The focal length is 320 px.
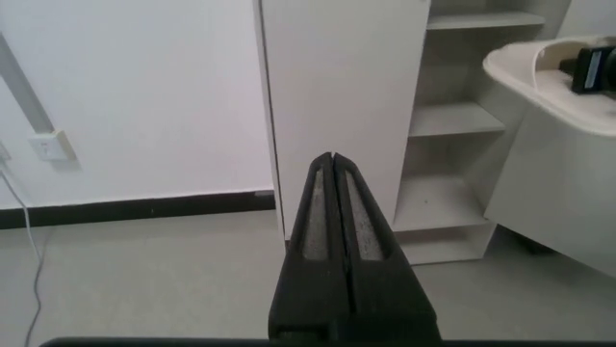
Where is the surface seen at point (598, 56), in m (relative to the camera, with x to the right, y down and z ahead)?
(0.330, -0.135, 0.341)

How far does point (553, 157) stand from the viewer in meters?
0.63

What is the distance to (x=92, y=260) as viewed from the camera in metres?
0.91

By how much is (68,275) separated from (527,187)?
3.993ft

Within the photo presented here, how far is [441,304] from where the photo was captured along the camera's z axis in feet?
2.63

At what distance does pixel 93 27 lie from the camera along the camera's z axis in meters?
0.73

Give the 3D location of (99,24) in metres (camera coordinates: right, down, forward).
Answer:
(-0.483, -0.362, 0.730)

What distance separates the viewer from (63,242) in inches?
37.61

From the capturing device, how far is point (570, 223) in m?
0.67

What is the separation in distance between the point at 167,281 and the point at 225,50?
2.085 feet

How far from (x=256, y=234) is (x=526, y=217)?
2.382ft

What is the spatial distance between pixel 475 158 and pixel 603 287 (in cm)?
51.0

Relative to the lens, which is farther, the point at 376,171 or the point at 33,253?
the point at 33,253

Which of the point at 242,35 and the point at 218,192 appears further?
the point at 218,192

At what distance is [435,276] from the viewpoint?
34.17 inches

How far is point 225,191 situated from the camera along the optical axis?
100.3 cm

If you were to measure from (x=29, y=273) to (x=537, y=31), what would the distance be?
139.2 centimetres

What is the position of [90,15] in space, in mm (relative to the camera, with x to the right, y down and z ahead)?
(-496, -377, 720)

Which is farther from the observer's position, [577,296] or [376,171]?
[577,296]

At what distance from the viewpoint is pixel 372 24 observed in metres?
0.50

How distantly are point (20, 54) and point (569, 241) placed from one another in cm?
136.1
